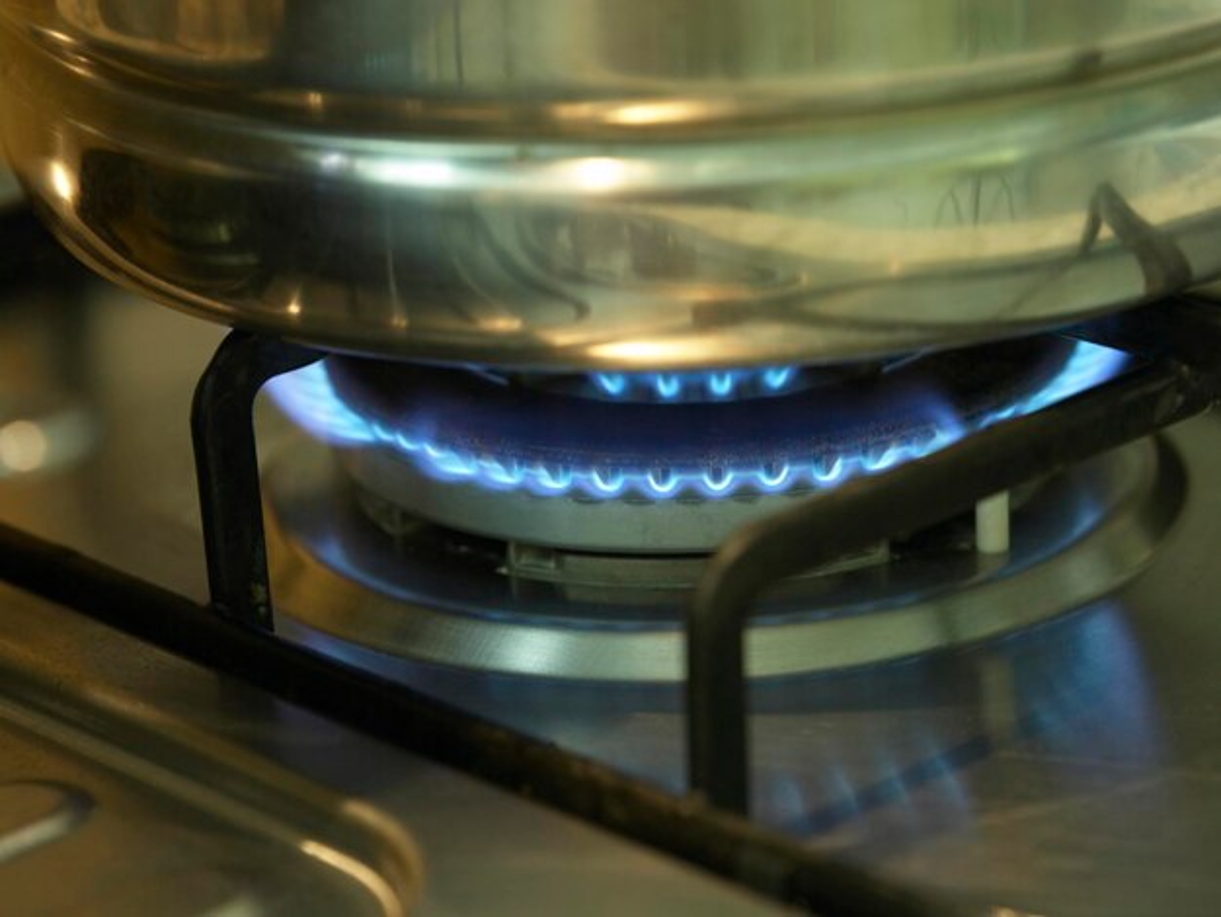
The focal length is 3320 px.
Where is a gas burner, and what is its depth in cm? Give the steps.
Location: (658, 500)
Edge pixels: (275, 523), (1181, 492)
Span in pixels = √((1181 − 275)² + (523 − 492)²) = 907 px
Real span ≈ 15.2 cm
Depth = focal length × real span / span in pixels = 3320 × 15.2 / 907 = 55.6 cm
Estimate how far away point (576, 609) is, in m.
0.554
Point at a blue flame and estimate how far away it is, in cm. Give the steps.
Location: (666, 482)
Edge pixels: (285, 412), (1122, 365)
Span in pixels = √((1122 − 285)² + (412 − 365)²) = 838 px
Real span ≈ 13.9 cm
Depth = focal length × real span / span in pixels = 3320 × 13.9 / 838 = 55.1 cm
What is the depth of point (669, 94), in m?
0.469
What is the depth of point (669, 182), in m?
0.471
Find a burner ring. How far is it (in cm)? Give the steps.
Location: (642, 644)
Edge pixels: (283, 605), (1149, 558)
Span in pixels = √((1149 − 283)² + (605 − 558)²) = 867 px
Real span ≈ 14.6 cm
Depth = focal length × real span / span in pixels = 3320 × 14.6 / 867 = 55.9 cm
